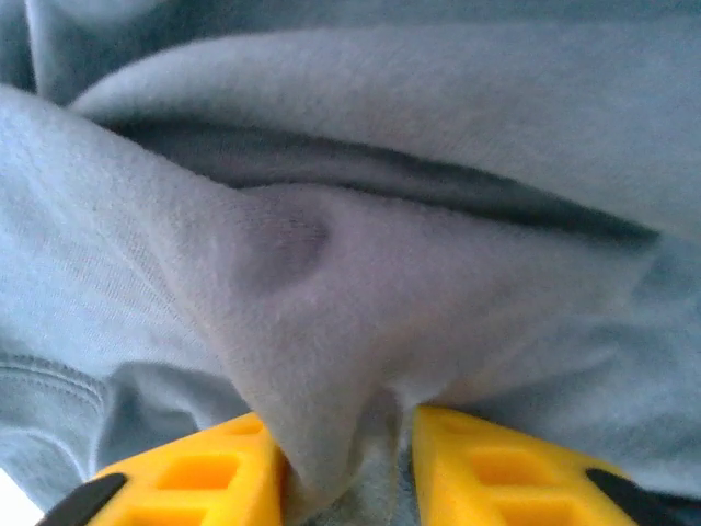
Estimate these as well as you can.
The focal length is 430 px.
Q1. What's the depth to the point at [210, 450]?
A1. Roughly 7.1 cm.

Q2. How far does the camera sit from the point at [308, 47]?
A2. The point at [308, 47] sits about 6.9 cm away.

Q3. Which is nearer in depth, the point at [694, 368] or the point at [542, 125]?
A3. The point at [542, 125] is in front.

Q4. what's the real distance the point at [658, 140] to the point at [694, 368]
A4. They're about 5.6 cm apart.

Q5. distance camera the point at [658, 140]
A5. I'd estimate 6.2 cm.

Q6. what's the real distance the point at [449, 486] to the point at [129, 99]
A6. About 8.5 cm apart.

